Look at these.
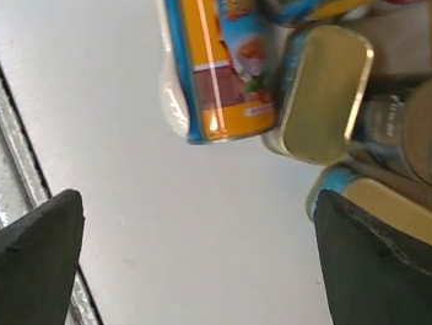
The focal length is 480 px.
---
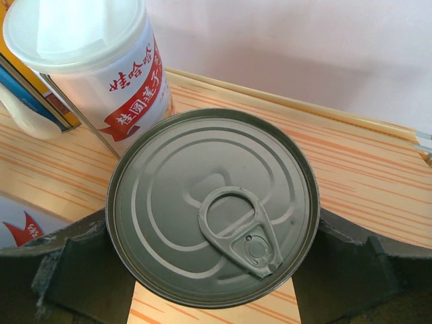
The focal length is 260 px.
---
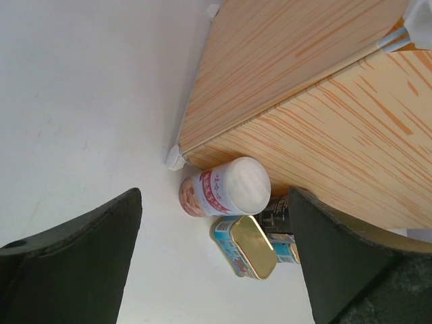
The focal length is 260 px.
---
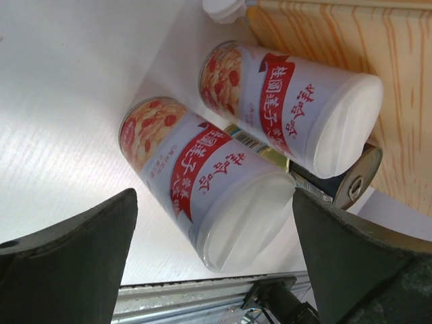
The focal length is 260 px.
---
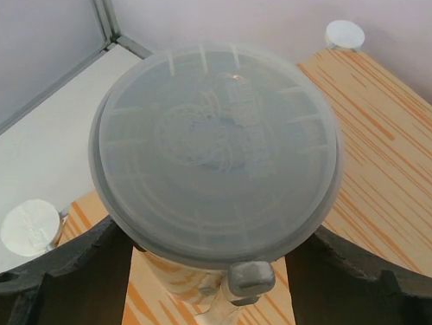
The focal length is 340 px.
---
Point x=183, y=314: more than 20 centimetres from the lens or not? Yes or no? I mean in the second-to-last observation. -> yes
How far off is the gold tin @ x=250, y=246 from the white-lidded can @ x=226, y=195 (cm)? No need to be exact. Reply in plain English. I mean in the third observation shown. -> In the real scene, the white-lidded can @ x=226, y=195 and the gold tin @ x=250, y=246 are separated by 12 centimetres, point to point.
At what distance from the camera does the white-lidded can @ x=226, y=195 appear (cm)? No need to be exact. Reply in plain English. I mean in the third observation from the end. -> Along the camera's viewing axis, the white-lidded can @ x=226, y=195 is 28 centimetres out.
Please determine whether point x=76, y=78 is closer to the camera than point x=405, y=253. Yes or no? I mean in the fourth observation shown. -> no
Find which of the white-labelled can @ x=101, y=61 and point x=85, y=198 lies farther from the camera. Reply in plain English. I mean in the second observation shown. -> From the camera's viewpoint, the farther of the white-labelled can @ x=101, y=61 and point x=85, y=198 is point x=85, y=198.
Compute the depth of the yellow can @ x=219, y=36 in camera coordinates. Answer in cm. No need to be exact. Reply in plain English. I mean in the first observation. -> As far as I can tell, the yellow can @ x=219, y=36 is 30 centimetres from the camera.
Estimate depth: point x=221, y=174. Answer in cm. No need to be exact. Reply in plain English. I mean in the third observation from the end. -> Relative to the camera, point x=221, y=174 sits at a depth of 30 centimetres.
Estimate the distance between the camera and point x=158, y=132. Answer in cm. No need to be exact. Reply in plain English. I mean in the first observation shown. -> The range from the camera to point x=158, y=132 is 37 centimetres.
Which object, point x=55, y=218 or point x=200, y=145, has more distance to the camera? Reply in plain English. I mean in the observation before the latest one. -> From the camera's viewpoint, the farther of point x=55, y=218 and point x=200, y=145 is point x=55, y=218.
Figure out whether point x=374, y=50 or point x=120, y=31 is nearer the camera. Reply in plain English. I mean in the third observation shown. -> The nearer to the camera, of point x=120, y=31 and point x=374, y=50, is point x=374, y=50.
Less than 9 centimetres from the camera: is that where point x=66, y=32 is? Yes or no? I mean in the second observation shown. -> no
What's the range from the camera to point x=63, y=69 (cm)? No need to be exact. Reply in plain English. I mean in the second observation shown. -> Seen from the camera, point x=63, y=69 lies at a depth of 12 centimetres.
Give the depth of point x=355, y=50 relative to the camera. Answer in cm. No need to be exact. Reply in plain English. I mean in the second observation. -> The range from the camera to point x=355, y=50 is 35 centimetres.
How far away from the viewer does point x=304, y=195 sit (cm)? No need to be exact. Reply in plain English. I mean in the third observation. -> Point x=304, y=195 sits 13 centimetres from the camera.
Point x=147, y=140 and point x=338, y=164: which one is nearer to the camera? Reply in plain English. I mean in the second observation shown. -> Between point x=147, y=140 and point x=338, y=164, the lens is nearest to point x=147, y=140.
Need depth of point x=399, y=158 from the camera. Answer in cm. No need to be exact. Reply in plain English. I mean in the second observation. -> As far as I can tell, point x=399, y=158 is 21 centimetres from the camera.
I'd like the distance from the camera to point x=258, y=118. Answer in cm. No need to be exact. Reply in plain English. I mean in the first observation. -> Seen from the camera, point x=258, y=118 lies at a depth of 32 centimetres.
